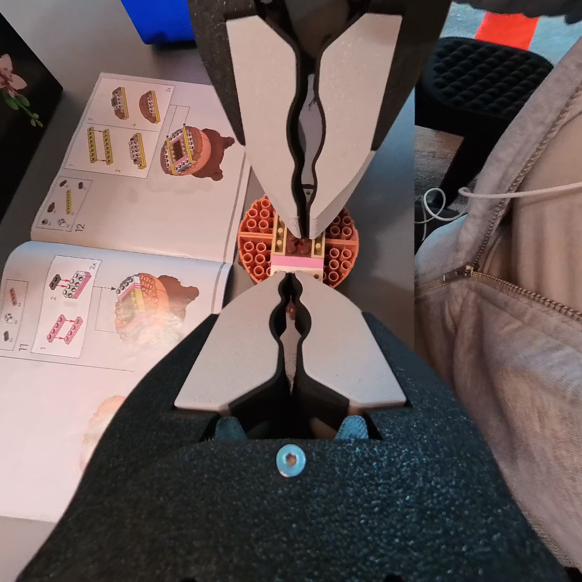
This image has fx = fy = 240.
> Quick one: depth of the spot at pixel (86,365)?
18.9 centimeters.
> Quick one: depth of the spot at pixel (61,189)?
22.6 centimeters.
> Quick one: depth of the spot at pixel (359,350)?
7.9 centimeters.
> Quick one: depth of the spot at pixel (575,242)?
11.4 centimeters.
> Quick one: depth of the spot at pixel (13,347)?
19.0 centimeters.
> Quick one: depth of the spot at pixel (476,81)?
29.2 centimeters.
